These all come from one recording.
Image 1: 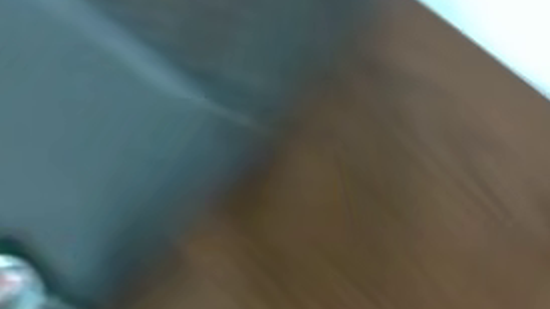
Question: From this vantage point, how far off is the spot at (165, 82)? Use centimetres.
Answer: 54.8

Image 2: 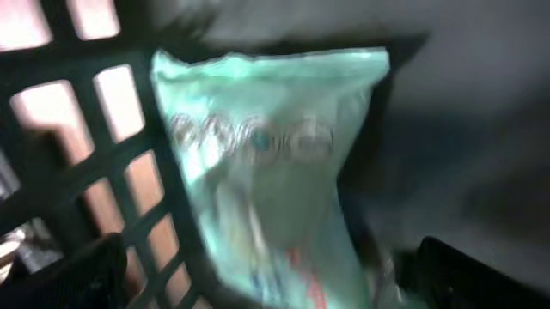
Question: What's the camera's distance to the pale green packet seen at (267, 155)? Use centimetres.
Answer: 8.3

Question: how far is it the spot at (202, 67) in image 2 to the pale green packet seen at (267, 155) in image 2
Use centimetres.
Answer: 3.6

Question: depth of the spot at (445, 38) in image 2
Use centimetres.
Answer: 8.3

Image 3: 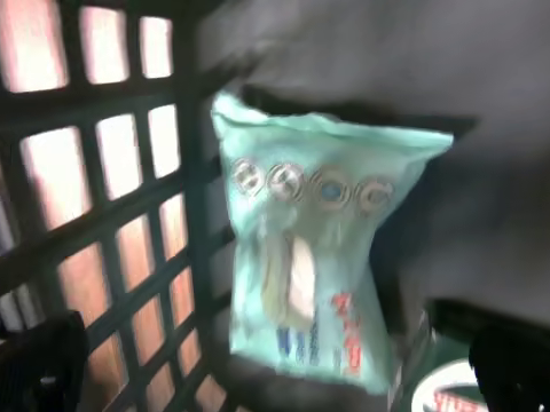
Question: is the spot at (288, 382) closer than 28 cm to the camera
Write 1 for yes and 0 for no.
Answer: 1

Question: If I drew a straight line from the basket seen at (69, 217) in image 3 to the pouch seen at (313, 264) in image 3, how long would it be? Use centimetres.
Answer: 7.7

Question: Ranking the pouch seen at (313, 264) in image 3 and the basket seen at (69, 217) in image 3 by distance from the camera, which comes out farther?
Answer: pouch

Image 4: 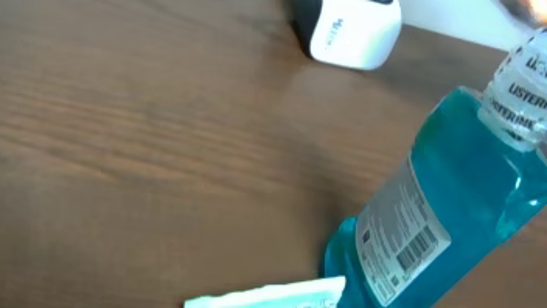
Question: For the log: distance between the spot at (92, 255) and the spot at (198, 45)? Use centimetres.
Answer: 24.6

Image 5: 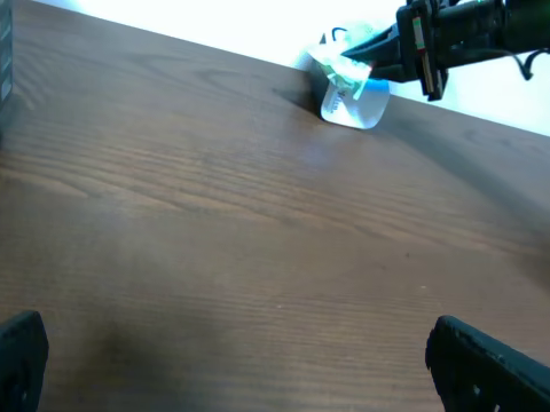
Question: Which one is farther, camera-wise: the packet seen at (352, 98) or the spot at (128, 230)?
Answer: packet seen at (352, 98)

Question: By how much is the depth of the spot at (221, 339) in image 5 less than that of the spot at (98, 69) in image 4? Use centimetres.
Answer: 13.1

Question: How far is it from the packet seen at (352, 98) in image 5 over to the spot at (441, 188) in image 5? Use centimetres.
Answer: 15.8

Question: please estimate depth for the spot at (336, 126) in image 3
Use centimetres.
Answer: 11.9

